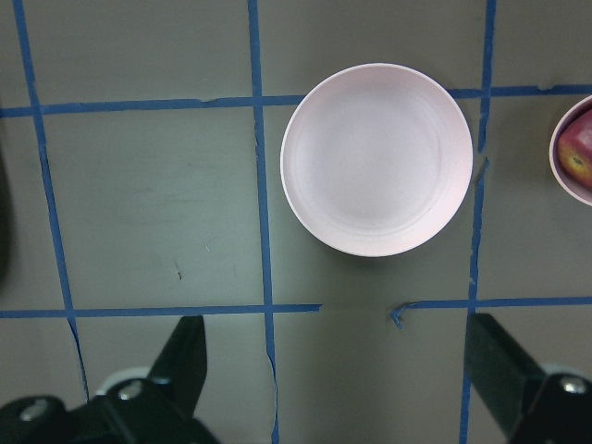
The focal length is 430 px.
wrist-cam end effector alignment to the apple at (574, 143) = right: 25.0 centimetres / up: 5.7 centimetres
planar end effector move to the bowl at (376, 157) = right: 6.0 centimetres / up: 4.1 centimetres
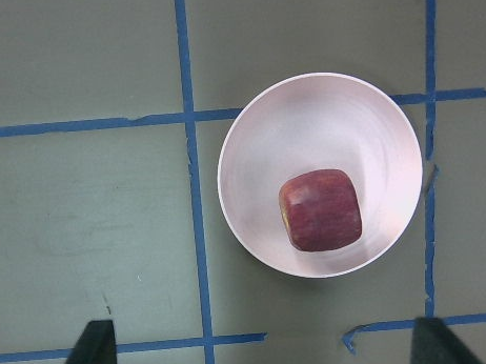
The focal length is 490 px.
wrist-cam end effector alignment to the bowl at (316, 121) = right: 6.7 centimetres / up: 5.8 centimetres
